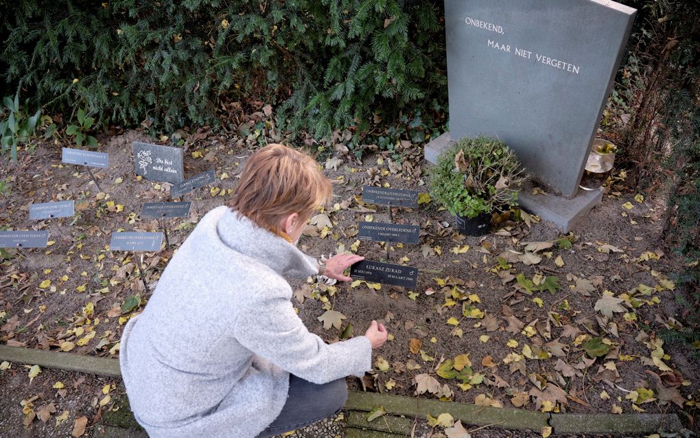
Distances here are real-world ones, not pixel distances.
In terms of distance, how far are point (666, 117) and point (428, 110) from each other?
6.48 ft

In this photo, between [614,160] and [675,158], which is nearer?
[675,158]

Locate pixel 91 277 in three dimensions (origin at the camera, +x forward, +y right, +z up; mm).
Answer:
(3723, -2002, -455)

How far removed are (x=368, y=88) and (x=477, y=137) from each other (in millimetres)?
1055

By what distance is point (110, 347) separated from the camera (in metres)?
3.18

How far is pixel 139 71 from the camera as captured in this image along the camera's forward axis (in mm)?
4828

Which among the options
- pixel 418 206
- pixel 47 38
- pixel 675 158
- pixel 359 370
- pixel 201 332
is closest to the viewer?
pixel 201 332

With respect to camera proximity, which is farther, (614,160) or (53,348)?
(614,160)

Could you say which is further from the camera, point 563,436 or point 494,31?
point 494,31

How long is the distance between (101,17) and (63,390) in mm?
3452

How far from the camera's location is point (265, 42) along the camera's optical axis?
4215mm

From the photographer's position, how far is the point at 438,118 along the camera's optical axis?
4.68m

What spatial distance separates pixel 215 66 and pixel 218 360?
3256 mm

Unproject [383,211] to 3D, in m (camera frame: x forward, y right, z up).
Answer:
(4.00, 0.28, 0.06)

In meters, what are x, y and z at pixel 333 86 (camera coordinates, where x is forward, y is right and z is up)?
(4.22, -0.14, 1.16)

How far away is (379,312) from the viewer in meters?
3.22

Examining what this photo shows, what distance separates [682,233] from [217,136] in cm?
415

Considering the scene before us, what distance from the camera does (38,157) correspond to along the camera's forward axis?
507 cm

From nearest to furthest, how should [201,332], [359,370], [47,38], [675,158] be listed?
[201,332] → [359,370] → [675,158] → [47,38]

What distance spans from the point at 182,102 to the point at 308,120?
1.43 metres

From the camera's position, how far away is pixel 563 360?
111 inches

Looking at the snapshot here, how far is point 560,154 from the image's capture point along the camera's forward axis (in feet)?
11.7

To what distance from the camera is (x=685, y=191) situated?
3.02 meters
